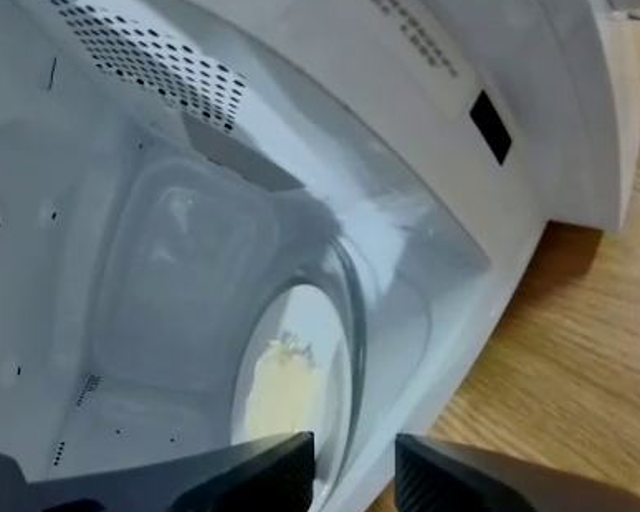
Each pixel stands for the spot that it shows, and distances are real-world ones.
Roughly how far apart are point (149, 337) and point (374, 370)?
0.280 metres

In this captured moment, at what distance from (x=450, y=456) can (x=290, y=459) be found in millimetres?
55

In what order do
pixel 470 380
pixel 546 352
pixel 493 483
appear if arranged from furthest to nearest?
1. pixel 470 380
2. pixel 546 352
3. pixel 493 483

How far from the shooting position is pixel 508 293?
91mm

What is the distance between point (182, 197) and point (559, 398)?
0.331m

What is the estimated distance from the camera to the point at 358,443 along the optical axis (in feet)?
0.298

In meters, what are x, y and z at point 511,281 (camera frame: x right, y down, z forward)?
(0.082, 0.007, 0.089)

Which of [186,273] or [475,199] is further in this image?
[186,273]

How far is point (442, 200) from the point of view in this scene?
64 mm

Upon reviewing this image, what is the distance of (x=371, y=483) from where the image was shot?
0.277ft

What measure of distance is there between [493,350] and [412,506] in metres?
0.085

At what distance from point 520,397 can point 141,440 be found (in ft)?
1.171

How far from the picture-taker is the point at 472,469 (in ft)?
0.144

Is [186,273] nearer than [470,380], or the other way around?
[470,380]

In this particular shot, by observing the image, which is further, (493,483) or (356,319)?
(356,319)

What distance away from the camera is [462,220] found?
0.069m

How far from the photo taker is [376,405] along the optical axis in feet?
0.313

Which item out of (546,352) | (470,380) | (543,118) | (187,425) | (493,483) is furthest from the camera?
(187,425)

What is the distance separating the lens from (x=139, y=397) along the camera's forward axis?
25.4cm

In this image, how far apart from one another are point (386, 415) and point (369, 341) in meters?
0.037

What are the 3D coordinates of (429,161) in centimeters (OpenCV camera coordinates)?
(2.6, -2.5, 6.0)

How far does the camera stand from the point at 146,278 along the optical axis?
10.06 inches

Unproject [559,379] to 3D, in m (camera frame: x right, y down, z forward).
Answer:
(0.104, 0.048, 0.070)
